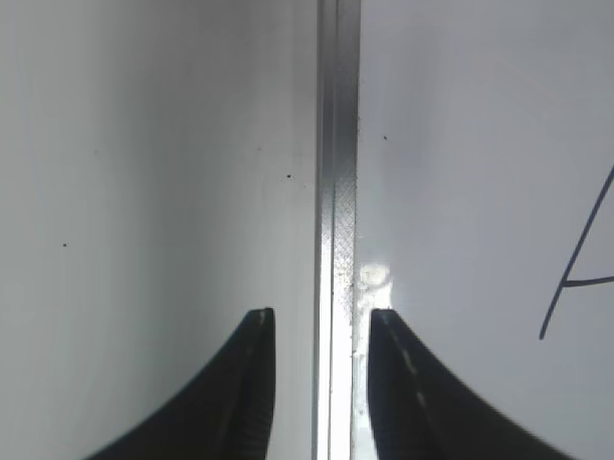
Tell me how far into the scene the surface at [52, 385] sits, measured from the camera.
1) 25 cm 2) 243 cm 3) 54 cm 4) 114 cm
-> 1
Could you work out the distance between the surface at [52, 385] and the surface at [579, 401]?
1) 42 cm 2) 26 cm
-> 2
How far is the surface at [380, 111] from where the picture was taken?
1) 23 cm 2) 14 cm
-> 1
